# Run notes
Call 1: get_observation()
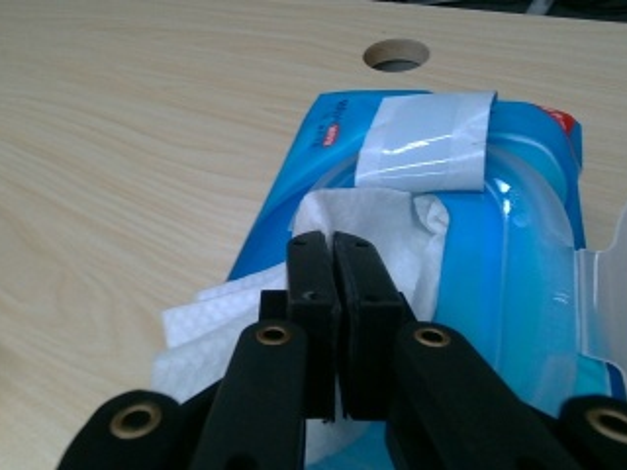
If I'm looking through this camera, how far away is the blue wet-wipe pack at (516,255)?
about 11.8 centimeters

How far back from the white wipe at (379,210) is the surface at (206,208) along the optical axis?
about 12.8 centimeters

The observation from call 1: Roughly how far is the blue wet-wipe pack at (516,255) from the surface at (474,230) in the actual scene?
about 1.3 centimeters

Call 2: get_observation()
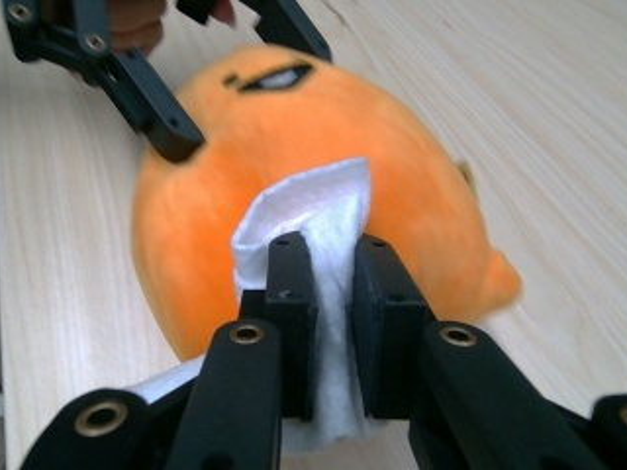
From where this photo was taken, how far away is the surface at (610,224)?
about 24.5 centimeters

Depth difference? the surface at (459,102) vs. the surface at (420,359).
about 22.7 centimeters

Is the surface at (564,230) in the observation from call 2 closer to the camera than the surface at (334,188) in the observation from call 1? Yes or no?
no

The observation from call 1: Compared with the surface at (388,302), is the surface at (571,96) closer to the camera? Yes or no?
no

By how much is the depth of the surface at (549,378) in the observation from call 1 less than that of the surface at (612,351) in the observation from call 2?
11.0 centimeters

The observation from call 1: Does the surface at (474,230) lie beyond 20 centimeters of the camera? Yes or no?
no

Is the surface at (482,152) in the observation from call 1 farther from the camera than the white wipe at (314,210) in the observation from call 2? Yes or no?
yes

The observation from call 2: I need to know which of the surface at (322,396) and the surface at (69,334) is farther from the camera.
the surface at (69,334)

